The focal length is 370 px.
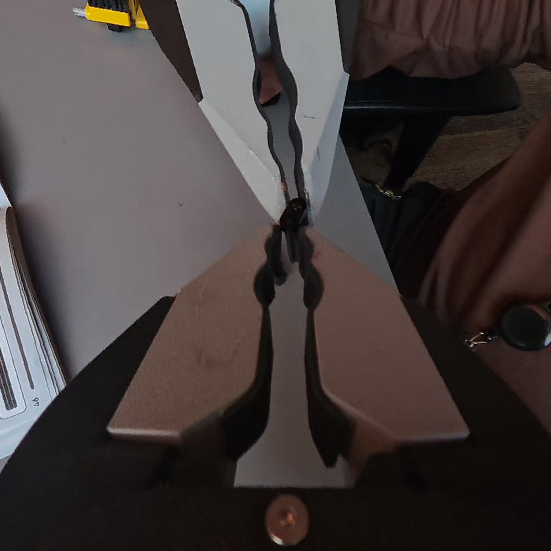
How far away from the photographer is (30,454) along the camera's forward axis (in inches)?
2.53

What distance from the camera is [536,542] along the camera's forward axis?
51 millimetres

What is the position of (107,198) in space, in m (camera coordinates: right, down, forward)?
(-0.097, -0.046, 0.218)

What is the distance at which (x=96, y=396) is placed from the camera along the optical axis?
73mm

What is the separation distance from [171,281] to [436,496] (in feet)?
0.58

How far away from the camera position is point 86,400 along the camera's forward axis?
2.84 inches

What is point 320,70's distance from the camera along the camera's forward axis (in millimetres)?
142

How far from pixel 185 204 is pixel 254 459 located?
14.5 centimetres

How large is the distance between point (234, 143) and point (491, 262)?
8.57 inches

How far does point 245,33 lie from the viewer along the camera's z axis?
0.14 m

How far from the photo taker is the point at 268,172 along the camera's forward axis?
5.74 inches

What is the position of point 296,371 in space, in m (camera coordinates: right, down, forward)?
(0.012, 0.051, 0.200)

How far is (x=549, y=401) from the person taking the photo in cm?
22.8

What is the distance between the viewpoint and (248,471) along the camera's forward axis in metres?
0.18

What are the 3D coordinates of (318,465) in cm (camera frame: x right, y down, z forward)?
(2.2, 9.4, 18.7)
